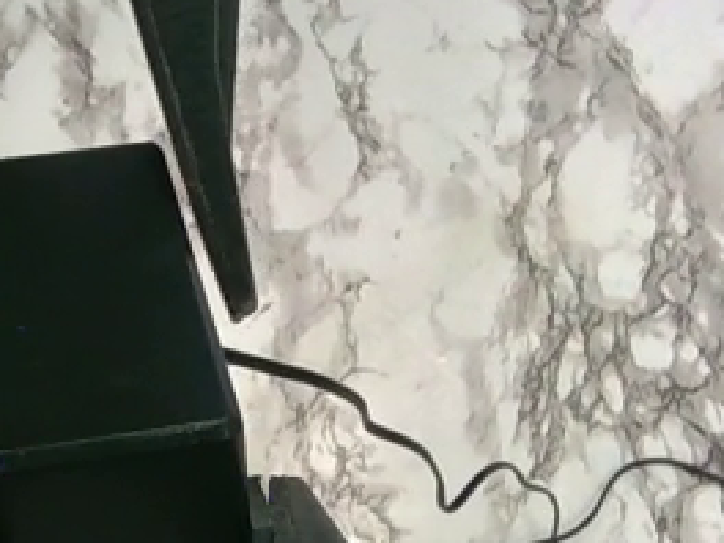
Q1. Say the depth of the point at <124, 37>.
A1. 647 mm.

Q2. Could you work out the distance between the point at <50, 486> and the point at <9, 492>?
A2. 5 mm.

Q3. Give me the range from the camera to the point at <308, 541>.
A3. 111 mm.

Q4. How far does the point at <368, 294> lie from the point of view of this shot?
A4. 567 mm.

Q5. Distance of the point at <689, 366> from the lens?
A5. 559 mm.

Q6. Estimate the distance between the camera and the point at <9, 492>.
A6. 111 mm.

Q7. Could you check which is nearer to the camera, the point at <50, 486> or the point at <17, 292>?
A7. The point at <50, 486>.

